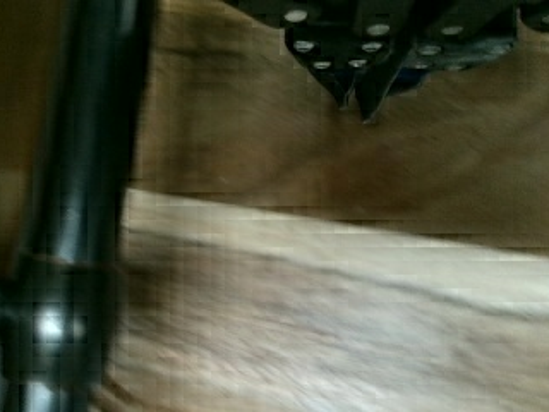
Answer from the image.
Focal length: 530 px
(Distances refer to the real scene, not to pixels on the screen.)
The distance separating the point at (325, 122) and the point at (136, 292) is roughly 9.5 centimetres.
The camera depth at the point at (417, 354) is 18.4 centimetres.
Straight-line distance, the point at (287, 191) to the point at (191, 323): 6.0 centimetres.
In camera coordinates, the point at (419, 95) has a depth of 20.0 centimetres.
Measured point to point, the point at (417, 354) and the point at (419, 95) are 9.3 centimetres apart.
